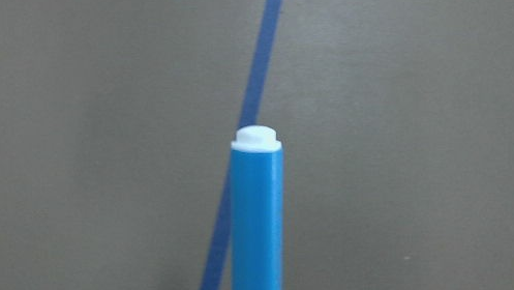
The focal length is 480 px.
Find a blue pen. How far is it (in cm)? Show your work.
Location: (257, 153)
Endpoints: (232, 237), (280, 237)
Size in pixels = 280 - 232 = 48 px
Physical size ≈ 1.6 cm
Depth = focal length × physical size / size in pixels = 480 × 1.6 / 48 = 16.0 cm
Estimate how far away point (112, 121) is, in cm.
28.1
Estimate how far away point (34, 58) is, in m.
0.29
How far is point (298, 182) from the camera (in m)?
0.27
